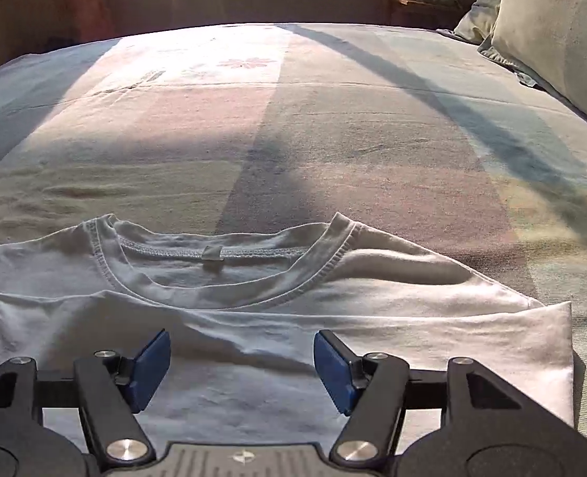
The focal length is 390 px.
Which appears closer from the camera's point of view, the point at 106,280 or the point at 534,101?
the point at 106,280

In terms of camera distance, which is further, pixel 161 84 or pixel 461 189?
pixel 161 84

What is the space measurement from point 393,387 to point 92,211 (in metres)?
0.319

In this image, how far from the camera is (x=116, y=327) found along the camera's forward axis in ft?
0.705

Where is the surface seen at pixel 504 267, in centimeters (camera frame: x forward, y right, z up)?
(26.0, 15.8, -2.0)

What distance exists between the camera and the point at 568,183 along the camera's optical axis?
35.6 cm

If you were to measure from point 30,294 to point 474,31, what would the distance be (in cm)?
130.0

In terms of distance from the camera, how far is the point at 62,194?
1.122 feet

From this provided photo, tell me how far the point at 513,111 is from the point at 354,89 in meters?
0.256

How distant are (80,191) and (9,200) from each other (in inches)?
3.63

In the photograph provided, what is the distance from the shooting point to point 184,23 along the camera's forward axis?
1.987 meters

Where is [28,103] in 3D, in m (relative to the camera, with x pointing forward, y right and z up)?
(0.615, -0.520, 0.279)

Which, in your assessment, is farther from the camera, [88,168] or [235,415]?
[88,168]

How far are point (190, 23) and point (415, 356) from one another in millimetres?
2319

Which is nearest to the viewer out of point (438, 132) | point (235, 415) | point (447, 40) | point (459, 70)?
point (235, 415)

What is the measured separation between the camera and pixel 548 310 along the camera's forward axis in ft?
0.727

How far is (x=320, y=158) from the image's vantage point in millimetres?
375

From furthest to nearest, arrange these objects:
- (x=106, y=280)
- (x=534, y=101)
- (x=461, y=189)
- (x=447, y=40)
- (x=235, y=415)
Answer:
(x=447, y=40)
(x=534, y=101)
(x=461, y=189)
(x=106, y=280)
(x=235, y=415)

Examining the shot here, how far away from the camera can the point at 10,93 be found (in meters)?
0.706

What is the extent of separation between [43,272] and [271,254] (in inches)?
6.97

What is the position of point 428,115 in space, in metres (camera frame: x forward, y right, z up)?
(0.465, 0.177, 0.156)

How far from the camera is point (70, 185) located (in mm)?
352

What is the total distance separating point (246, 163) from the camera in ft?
1.209
